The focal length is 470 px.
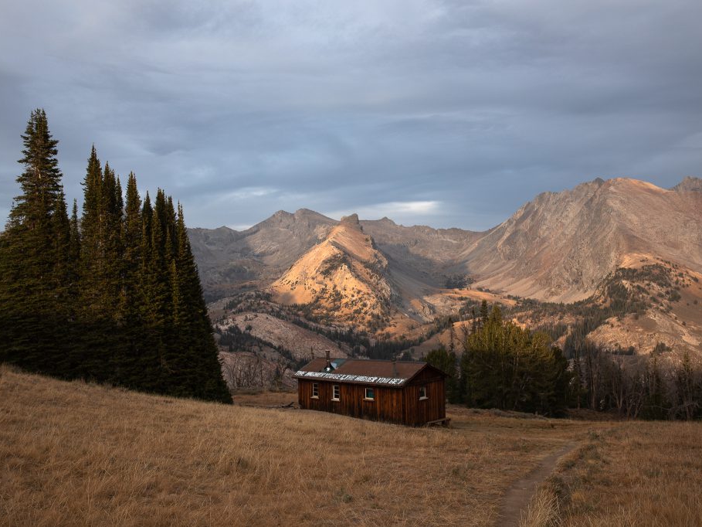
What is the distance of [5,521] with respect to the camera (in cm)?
868

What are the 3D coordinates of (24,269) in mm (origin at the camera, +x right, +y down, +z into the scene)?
(-27388, 499, 38865)

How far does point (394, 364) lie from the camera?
46165mm

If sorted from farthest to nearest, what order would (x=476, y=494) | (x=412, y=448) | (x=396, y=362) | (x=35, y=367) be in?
(x=396, y=362) > (x=35, y=367) > (x=412, y=448) > (x=476, y=494)

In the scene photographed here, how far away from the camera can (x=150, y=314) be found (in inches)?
1753

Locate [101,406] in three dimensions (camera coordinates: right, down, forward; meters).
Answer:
(-12.14, 6.98, 22.64)

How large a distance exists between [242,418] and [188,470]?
13468mm

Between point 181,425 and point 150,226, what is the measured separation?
3381cm

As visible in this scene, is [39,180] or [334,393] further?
[334,393]

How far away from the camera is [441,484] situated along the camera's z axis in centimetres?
1580

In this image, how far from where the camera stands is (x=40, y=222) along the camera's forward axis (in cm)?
3961

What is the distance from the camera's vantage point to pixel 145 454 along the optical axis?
1496 cm

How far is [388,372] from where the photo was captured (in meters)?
45.4

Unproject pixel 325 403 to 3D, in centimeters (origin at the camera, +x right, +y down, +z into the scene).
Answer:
(-267, 1465, 4910)

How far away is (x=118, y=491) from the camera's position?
1132 cm

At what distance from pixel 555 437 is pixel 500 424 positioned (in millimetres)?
13509

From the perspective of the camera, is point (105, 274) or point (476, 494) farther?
point (105, 274)

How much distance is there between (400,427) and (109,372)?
86.1 ft

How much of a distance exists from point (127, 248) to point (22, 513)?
3962 cm

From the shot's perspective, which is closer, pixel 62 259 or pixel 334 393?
pixel 62 259

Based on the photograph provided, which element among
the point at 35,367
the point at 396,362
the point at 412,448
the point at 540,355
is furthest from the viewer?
the point at 540,355

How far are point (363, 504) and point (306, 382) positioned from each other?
3911 cm

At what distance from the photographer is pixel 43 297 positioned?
38.8 m
